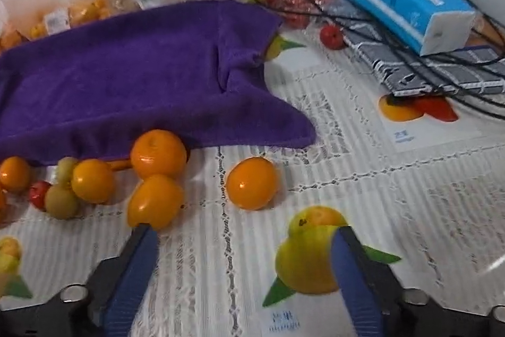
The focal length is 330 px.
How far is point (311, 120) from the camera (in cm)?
26.8
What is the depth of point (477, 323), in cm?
6.1
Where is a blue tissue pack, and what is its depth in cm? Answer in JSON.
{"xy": [424, 11], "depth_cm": 26.4}
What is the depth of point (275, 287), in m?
0.178
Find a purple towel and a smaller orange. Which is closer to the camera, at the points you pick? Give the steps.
Purple towel: pixel (182, 68), depth ≈ 32.8 cm
Smaller orange: pixel (253, 182), depth ≈ 20.6 cm
Comparison: 20.6 < 32.8
Answer: smaller orange
